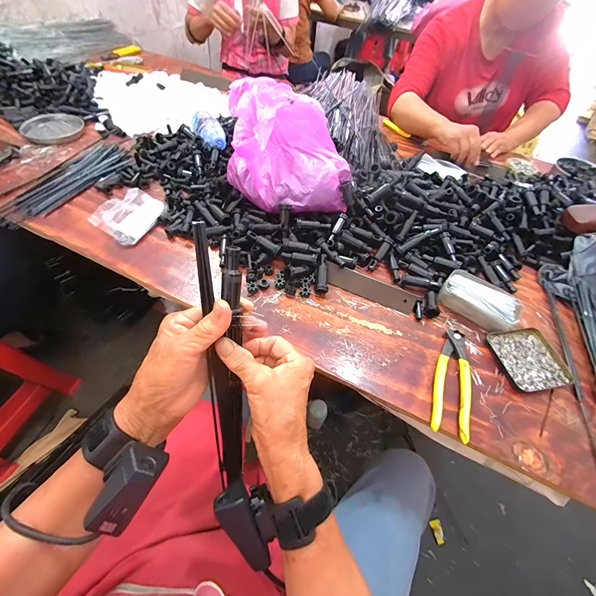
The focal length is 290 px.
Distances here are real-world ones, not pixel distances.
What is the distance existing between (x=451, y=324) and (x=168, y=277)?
1.570 ft

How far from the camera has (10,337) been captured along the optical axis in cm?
90.1

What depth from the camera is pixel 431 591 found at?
82.5cm

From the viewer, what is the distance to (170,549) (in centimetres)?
34.5

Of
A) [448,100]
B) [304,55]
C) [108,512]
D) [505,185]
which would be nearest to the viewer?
[108,512]

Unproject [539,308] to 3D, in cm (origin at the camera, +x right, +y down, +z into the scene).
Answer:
(42.1, 1.9, 50.6)

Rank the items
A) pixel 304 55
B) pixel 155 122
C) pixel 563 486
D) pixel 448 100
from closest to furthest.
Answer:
pixel 563 486 → pixel 155 122 → pixel 448 100 → pixel 304 55

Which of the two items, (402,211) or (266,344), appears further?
(402,211)

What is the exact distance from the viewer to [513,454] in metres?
0.37

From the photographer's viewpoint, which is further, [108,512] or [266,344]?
[266,344]

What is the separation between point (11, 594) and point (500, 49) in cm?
137.1

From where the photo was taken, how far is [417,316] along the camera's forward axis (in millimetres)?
480

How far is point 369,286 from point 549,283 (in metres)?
0.34

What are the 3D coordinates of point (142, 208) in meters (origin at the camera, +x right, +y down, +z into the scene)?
(-0.301, -0.173, 0.563)

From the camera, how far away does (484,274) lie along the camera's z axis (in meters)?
0.53

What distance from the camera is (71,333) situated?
1.11 m

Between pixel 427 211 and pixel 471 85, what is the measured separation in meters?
0.61

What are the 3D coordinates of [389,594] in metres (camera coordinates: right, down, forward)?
(0.124, 0.401, 0.393)

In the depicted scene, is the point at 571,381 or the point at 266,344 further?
the point at 571,381

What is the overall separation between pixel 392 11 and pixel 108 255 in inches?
75.29

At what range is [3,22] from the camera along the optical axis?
985 millimetres

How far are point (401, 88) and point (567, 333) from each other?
2.539 feet

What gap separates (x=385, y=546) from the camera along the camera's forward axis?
42.2 cm
